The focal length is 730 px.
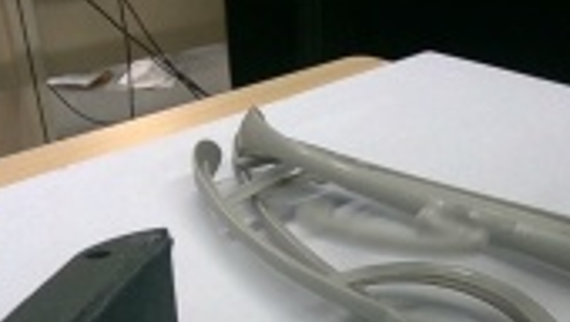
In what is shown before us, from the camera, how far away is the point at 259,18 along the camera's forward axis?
161.0 centimetres

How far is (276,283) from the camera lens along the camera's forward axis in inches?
14.51

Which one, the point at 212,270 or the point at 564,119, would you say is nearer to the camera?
the point at 212,270

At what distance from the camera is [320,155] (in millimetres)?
429

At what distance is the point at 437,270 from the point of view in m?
0.337

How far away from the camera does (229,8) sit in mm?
1608

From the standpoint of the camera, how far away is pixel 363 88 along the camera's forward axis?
63.2 centimetres

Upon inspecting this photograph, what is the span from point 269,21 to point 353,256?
1.276 m

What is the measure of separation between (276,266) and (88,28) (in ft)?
5.069

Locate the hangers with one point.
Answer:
(437,303)

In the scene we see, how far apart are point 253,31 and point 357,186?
125.3 centimetres

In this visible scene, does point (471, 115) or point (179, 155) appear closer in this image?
point (179, 155)

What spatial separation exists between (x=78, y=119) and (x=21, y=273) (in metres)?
1.995

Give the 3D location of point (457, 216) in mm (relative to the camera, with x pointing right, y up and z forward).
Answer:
(90, -29, 368)

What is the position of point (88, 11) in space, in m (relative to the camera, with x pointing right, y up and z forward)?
(-0.439, 0.338, 1.783)

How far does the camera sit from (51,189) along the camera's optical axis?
0.480 m

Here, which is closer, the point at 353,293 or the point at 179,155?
the point at 353,293

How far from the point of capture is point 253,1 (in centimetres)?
159.1
